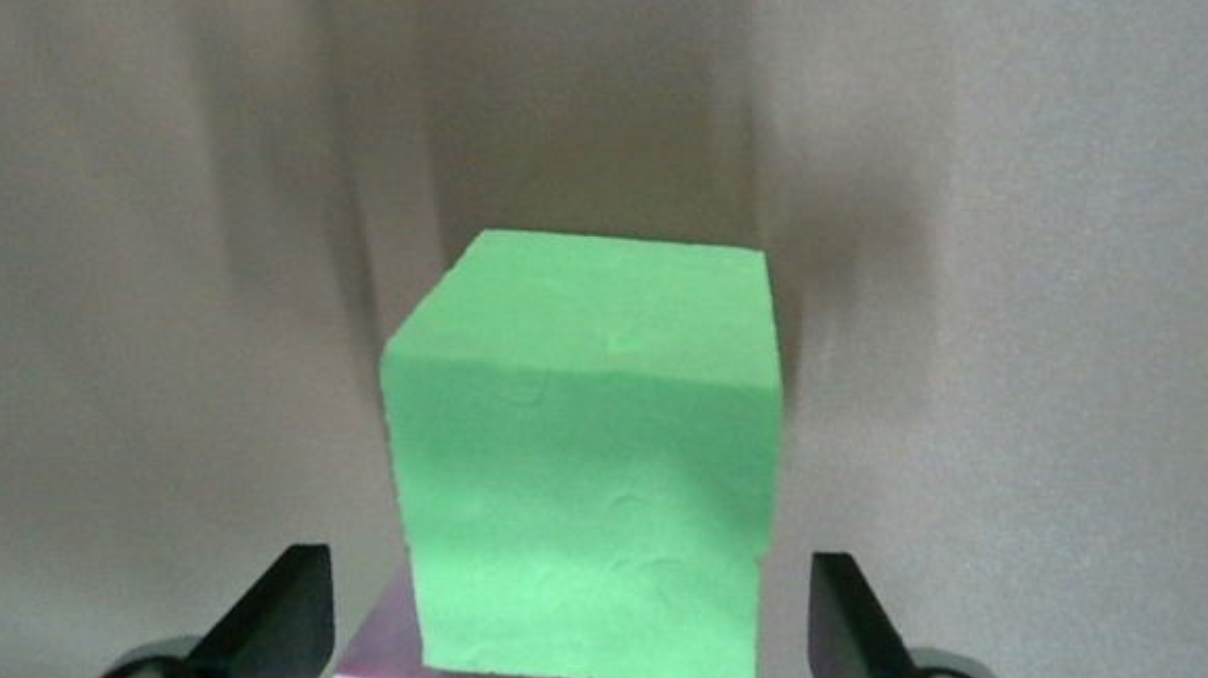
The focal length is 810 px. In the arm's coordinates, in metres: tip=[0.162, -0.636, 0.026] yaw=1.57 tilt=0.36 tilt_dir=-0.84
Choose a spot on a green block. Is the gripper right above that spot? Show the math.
Green block: at (587, 478)
Going straight down, the gripper lands at: (573, 593)
Error right in the picture ~ 0.013 m
Error up in the picture ~ 0.045 m
Picture right, in the arm's axes = (cos(yaw), sin(yaw)) = (cos(1.57), sin(1.57)) = (0.001, 1.000)
Picture up, in the arm's axes = (-sin(yaw), cos(yaw)) = (-1.000, 0.001)
Move = error right * picture right + error up * picture up = 0.013 * (0.001, 1.000) + 0.045 * (-1.000, 0.001) = (-0.045, 0.013) m
New position = tip + move = (0.162, -0.636) + (-0.045, 0.013) = (0.117, -0.623) m
Length of the move = sqrt((-0.045)**2 + 0.013**2) = 0.047 m
Lined up (within 0.02 m)? 0.047 >= 0.02, so no
